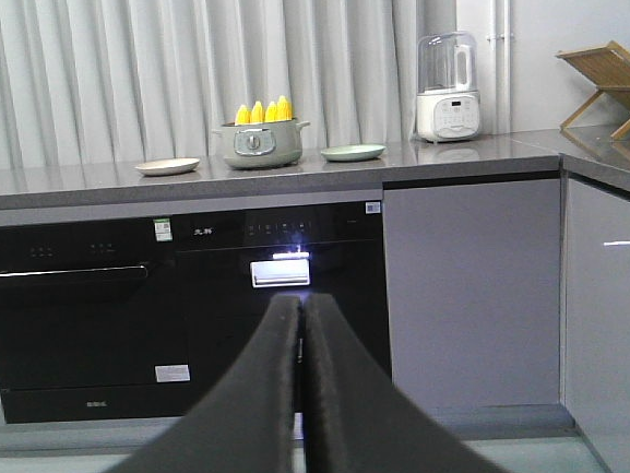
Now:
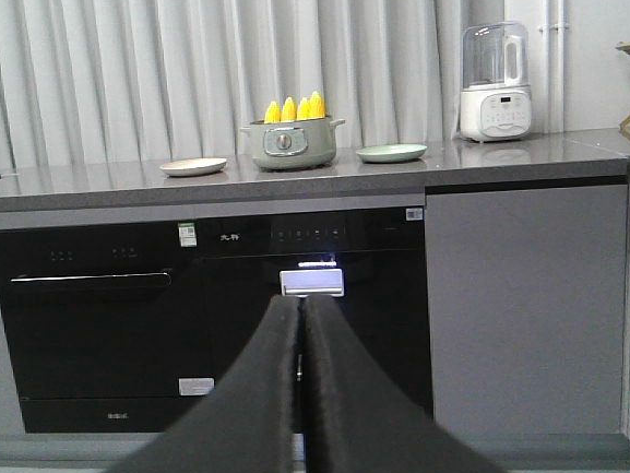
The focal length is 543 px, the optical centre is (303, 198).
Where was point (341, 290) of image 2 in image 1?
[307, 278]
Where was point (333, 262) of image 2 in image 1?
[300, 253]
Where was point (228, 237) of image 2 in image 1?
[202, 231]
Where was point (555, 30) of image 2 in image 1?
[501, 39]
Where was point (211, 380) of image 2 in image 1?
[186, 367]
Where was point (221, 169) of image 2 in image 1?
[193, 169]
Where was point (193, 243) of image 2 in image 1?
[169, 237]
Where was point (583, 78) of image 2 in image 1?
[527, 83]
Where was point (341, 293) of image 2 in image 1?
[307, 281]
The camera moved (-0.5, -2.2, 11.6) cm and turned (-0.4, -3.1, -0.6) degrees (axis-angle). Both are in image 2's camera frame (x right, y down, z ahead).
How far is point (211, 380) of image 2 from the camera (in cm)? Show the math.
Match in image 1: (186, 367)
Lens distortion: small
Corrected for the turn = (186, 367) rotated by (0.4, 3.1, 0.6) degrees = (215, 360)
Parallax in y = 360 - 380 = -20 px
Pixels from centre = 360 - 198 = 162 px
Depth = (focal length * move down - pixels from centre * move ahead) / parallax = (543 * (-2.2) - 162 * 11.6) / (-20) = (-1194.6 - 1879.2) / (-20) = -3073.8 / (-20) = 153.7 cm
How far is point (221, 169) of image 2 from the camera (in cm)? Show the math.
Match in image 1: (193, 169)
Lens distortion: small
Corrected for the turn = (193, 169) rotated by (0.4, 3.1, 0.6) degrees = (224, 164)
Parallax in y = 164 - 169 = -5 px, too small to triangulate
Depth: about 162.3 cm
